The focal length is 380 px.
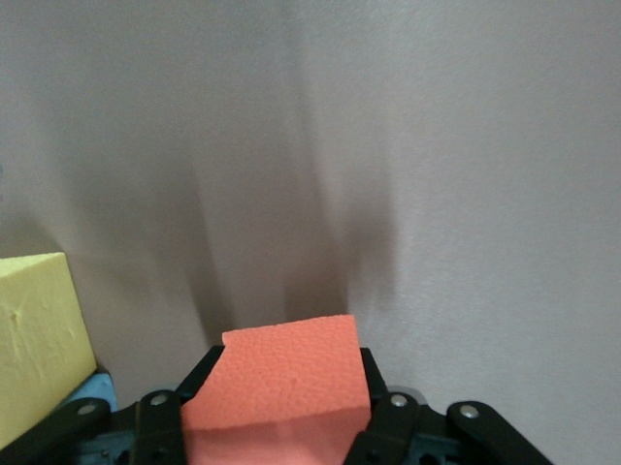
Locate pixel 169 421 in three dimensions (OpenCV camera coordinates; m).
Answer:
(-0.035, 0.045, 0.090)

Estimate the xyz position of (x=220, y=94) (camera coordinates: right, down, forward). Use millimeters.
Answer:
(-39, -59, 156)

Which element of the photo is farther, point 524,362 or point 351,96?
point 524,362

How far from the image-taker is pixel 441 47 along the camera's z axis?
148 millimetres

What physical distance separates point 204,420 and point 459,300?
121 mm

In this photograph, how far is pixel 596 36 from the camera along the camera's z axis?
0.144 meters

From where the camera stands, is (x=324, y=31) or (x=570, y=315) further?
(x=570, y=315)

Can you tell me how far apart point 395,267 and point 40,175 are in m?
0.165

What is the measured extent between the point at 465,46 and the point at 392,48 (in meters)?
0.029

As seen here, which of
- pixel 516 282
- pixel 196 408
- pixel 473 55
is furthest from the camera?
pixel 516 282

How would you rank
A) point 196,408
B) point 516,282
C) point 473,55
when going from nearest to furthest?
point 196,408 < point 473,55 < point 516,282

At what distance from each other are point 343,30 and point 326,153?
0.048 m

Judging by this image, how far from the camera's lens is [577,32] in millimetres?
144

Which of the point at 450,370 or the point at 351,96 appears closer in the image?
the point at 351,96

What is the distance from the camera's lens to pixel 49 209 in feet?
0.560

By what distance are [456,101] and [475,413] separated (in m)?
0.116

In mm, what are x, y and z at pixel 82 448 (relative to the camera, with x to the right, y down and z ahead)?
(-57, 52, 92)

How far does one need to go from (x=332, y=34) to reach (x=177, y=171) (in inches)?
3.40

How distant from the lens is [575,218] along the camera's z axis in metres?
0.160

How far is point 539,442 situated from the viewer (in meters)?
0.186

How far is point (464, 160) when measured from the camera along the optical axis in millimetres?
157

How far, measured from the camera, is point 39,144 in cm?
16.4

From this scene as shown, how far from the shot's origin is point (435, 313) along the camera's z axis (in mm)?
173
